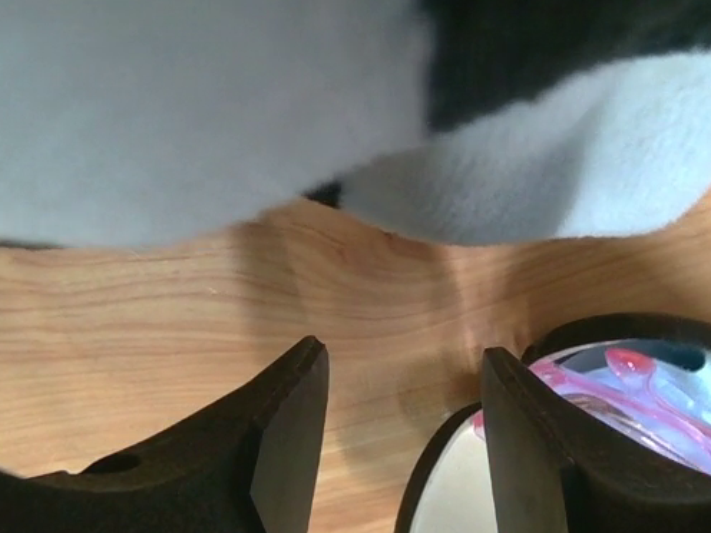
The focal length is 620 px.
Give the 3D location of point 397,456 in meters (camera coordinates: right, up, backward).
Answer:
(0.013, -0.057, -0.185)

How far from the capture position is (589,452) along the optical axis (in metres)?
0.08

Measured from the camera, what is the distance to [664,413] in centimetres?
14.5

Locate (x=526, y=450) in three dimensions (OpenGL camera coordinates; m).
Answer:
(0.026, -0.028, -0.090)

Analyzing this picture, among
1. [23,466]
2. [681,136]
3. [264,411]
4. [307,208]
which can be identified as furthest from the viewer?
[23,466]

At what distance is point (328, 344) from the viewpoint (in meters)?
0.17

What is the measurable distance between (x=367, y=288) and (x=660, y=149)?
0.306 ft

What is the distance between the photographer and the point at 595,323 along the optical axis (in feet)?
0.53

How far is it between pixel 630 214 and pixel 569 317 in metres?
0.09

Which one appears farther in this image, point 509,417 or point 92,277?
point 92,277

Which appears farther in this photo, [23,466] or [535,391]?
[23,466]

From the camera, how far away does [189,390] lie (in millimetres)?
171

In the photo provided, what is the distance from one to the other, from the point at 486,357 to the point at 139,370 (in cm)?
9.2

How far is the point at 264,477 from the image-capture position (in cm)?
9.0

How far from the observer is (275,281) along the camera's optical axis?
0.514 feet

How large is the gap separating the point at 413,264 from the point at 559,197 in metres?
0.08

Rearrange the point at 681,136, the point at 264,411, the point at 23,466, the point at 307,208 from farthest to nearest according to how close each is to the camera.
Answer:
the point at 23,466 → the point at 307,208 → the point at 264,411 → the point at 681,136

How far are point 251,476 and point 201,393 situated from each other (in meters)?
0.09

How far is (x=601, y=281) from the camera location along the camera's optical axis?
16.0 centimetres

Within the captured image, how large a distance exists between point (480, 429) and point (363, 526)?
0.199ft

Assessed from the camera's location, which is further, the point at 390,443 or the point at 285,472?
the point at 390,443

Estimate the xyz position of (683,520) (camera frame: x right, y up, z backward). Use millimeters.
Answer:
(23, -18, -42)

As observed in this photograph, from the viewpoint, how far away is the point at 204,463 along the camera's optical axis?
0.250 ft
